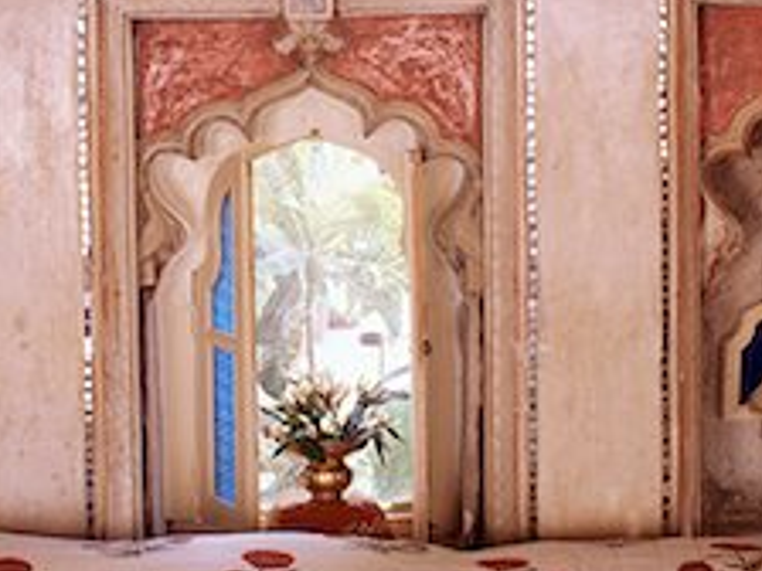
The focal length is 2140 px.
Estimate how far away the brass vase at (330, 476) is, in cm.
516.0
